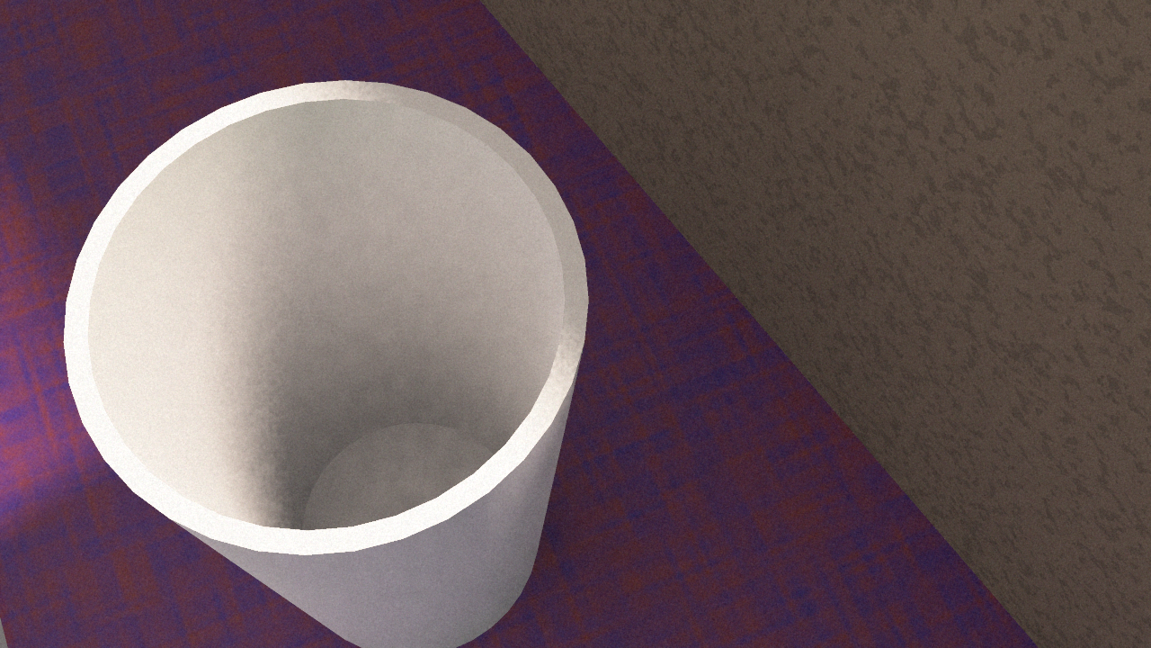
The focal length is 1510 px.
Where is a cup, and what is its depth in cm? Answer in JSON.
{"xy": [339, 352], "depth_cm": 25.9}
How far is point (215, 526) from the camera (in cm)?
17.9
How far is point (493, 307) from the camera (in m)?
0.236
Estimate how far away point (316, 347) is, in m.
0.254
